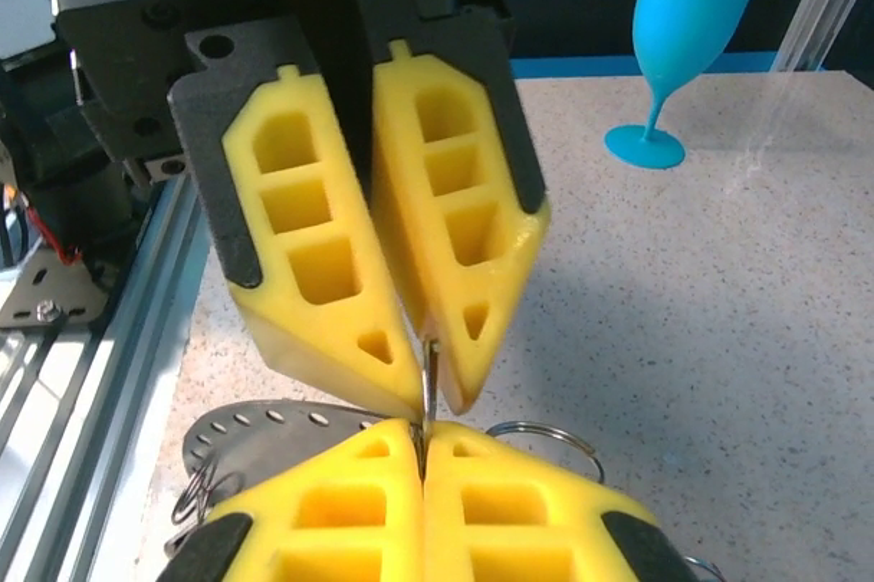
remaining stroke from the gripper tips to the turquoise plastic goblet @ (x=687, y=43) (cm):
40
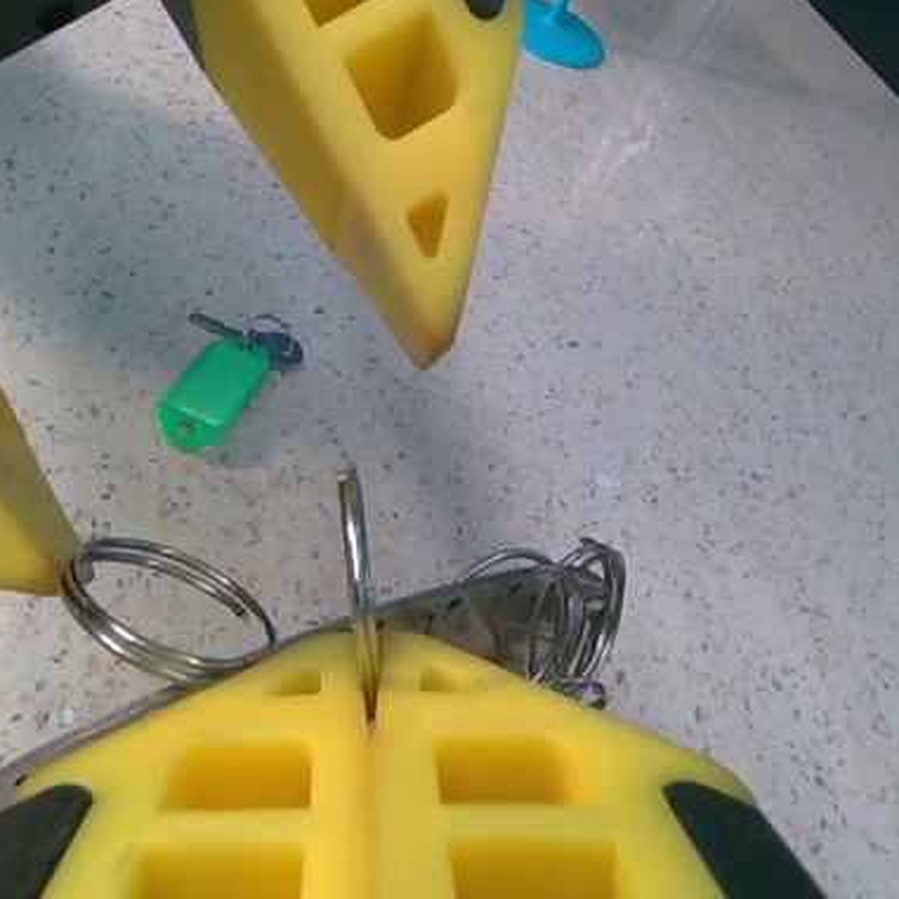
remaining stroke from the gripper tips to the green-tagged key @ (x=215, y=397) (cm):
18
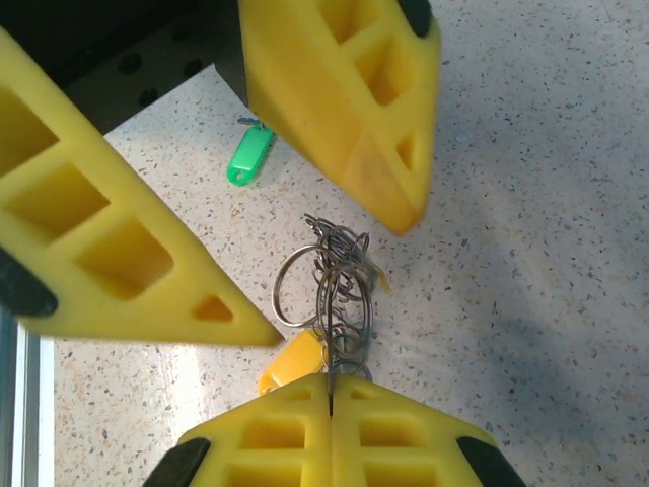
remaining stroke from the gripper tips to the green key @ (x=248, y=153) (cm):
20
